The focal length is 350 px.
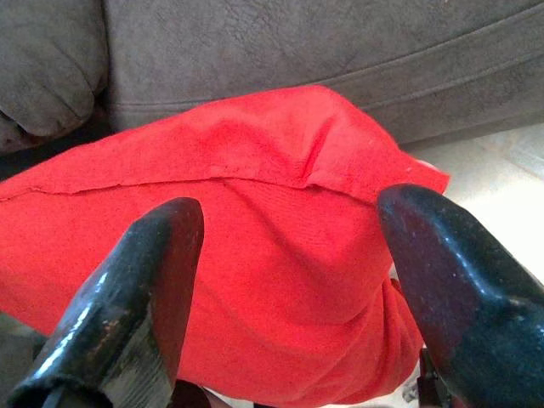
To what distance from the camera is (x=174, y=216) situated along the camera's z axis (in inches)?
3.17

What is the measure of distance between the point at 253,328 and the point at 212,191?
2.77 inches

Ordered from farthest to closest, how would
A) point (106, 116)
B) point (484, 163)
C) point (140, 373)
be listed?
point (484, 163), point (106, 116), point (140, 373)

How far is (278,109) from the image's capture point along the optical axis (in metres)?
0.153

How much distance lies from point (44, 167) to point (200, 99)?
0.379ft

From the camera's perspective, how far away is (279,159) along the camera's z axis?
134mm

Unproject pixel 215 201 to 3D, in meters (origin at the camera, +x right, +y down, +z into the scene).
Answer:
(-0.025, 0.001, 0.154)

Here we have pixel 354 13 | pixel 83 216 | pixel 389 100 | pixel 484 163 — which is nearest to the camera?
pixel 83 216

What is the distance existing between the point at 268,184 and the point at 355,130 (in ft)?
0.130

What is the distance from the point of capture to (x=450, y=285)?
6.6cm

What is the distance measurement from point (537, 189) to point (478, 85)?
0.369 meters

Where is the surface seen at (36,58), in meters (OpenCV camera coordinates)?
(-0.165, -0.099, 0.241)

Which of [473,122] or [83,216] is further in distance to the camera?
[473,122]

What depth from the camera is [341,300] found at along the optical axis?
0.491 feet

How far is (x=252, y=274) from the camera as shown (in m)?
0.156

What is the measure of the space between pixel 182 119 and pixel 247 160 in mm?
46

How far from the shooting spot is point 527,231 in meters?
0.510

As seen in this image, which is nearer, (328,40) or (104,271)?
(104,271)

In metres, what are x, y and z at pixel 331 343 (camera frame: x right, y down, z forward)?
(0.030, 0.072, 0.169)

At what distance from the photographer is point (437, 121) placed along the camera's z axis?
285 millimetres

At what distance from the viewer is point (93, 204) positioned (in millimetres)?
183

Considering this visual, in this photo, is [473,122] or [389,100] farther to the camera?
[473,122]

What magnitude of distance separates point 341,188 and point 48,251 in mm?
168
